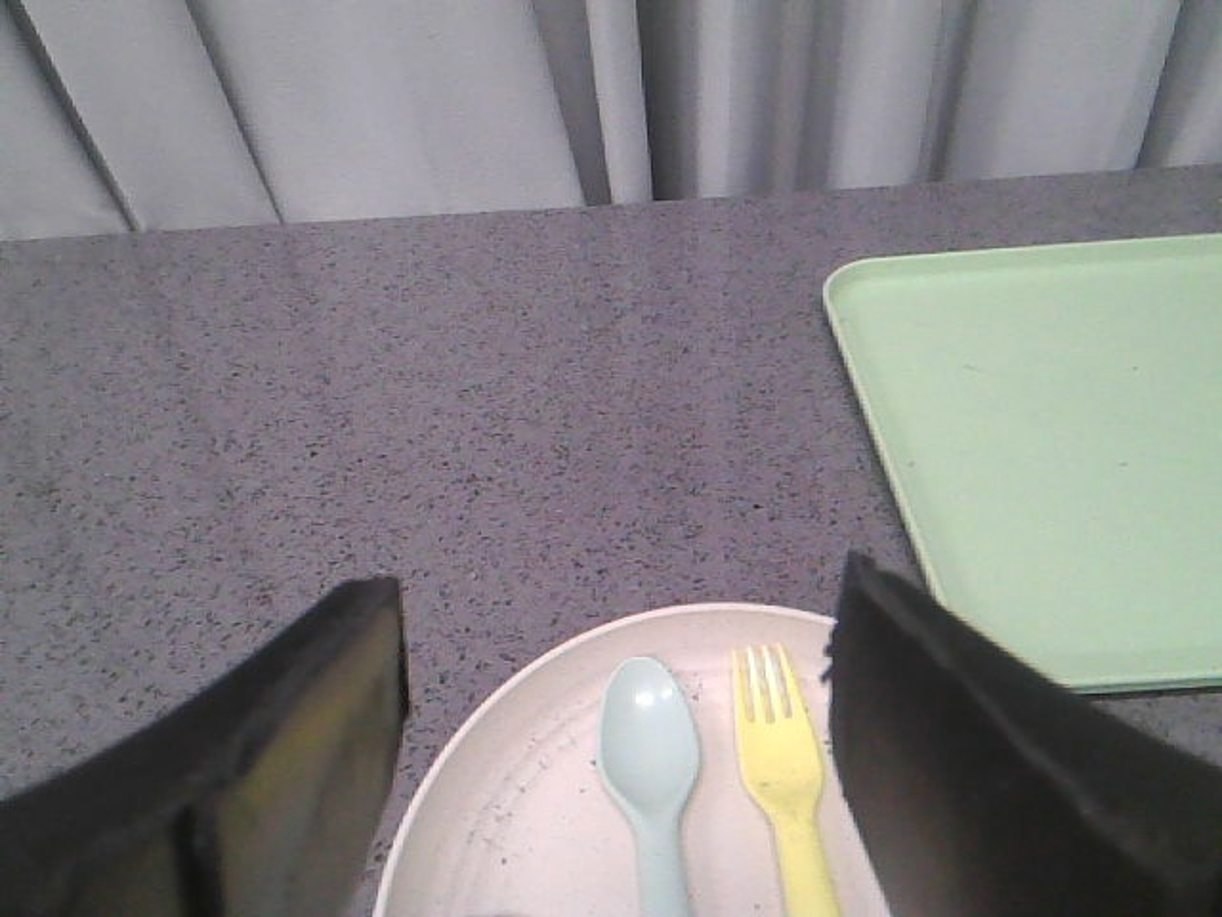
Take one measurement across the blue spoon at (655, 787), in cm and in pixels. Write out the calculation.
Real size: about 2.7 cm
Endpoints: (608, 787), (694, 787)
Apparent size = 694 - 608 = 86 px
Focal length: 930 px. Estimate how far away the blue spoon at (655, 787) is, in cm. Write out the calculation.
Depth = focal length * real size / apparent size = 930 * 2.7 / 86 = 29.2 cm
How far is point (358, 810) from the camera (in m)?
0.093
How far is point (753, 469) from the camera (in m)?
0.410
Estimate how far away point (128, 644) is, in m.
0.359
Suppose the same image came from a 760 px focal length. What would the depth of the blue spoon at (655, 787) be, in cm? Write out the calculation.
Depth = focal length * real size / apparent size = 760 * 2.7 / 86 = 23.9 cm
